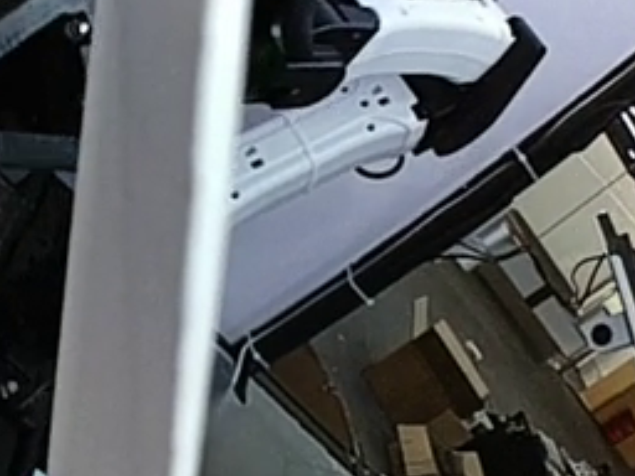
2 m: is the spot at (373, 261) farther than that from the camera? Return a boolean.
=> False
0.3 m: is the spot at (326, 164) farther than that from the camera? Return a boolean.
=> True
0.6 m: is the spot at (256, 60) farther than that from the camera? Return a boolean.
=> False
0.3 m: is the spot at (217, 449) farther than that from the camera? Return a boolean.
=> True
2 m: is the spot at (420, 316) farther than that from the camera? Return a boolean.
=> True
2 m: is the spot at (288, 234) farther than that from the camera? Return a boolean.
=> False
